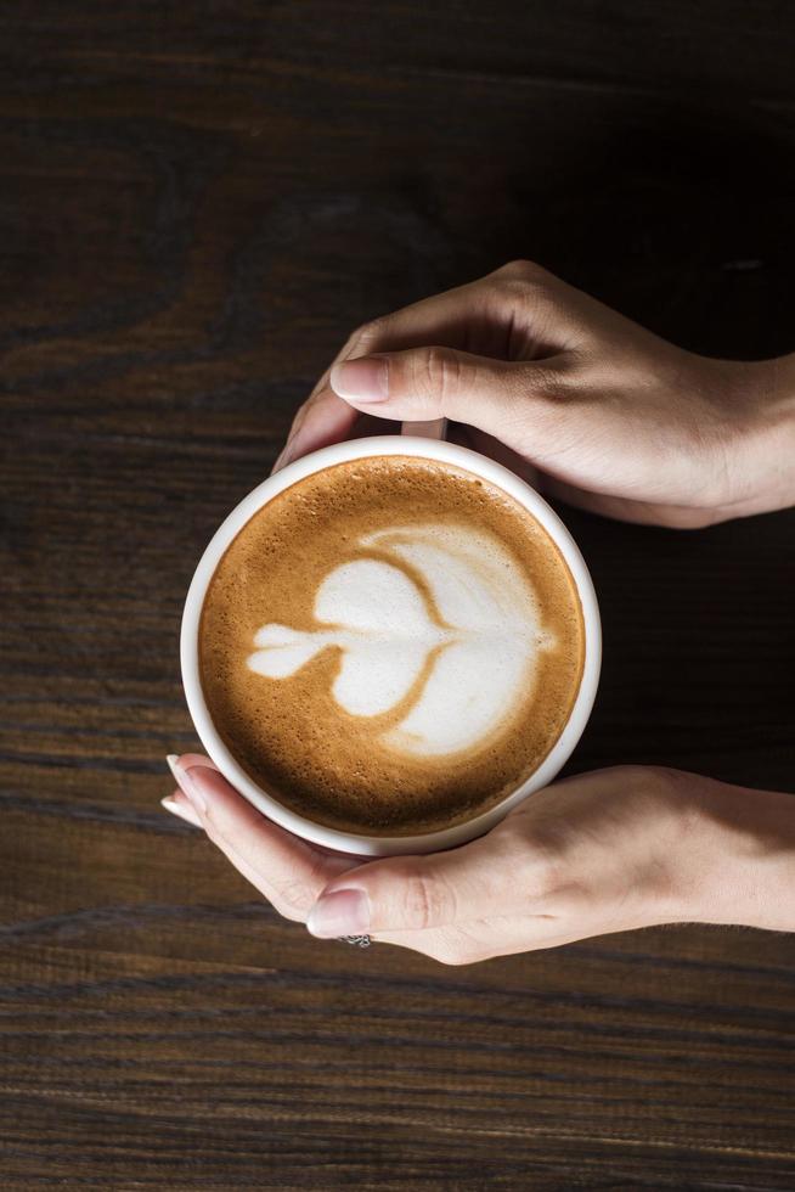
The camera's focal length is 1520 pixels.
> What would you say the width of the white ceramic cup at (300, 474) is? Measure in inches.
4.2
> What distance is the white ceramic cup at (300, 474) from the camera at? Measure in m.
0.400
